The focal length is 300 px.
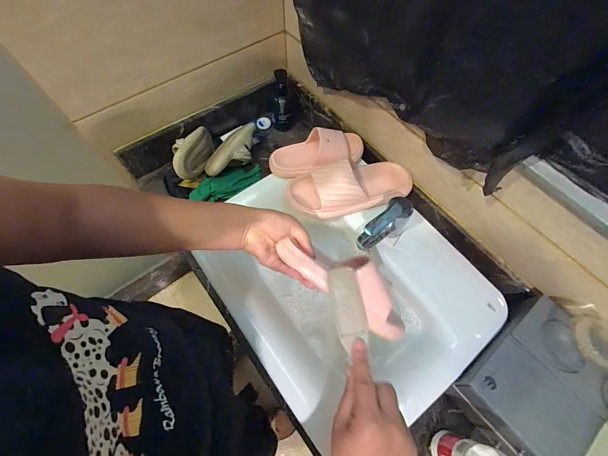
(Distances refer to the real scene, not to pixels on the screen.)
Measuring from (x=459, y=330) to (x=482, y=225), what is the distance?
8.29 inches

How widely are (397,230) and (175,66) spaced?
0.62m

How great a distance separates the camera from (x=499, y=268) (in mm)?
621

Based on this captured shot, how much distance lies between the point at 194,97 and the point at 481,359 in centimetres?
84.1

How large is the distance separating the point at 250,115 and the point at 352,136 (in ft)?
1.04

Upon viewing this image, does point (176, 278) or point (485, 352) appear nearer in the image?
point (485, 352)

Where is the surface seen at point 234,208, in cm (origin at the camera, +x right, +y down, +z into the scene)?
(-10.0, -2.9, 43.2)

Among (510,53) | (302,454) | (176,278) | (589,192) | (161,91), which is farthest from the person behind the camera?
(176,278)

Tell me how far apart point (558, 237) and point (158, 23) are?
2.764ft

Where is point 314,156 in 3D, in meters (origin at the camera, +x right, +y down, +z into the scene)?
(0.023, -0.159, 0.674)

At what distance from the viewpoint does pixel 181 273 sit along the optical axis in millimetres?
1356

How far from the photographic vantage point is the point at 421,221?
0.64 m

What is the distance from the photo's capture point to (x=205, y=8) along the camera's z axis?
0.64m

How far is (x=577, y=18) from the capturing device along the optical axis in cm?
30.1

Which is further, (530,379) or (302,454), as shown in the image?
(302,454)

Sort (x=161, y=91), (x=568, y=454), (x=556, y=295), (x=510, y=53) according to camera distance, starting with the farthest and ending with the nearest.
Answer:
(x=161, y=91) > (x=556, y=295) > (x=568, y=454) > (x=510, y=53)

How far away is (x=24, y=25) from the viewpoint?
479 millimetres

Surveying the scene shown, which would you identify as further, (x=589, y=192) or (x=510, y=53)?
(x=589, y=192)

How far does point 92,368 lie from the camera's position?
0.23m

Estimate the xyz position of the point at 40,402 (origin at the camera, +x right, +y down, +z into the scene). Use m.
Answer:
(-0.157, 0.104, 0.180)

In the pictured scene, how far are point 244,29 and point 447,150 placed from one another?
55.2 centimetres

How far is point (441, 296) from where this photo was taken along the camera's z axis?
0.59 metres

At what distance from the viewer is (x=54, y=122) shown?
615mm
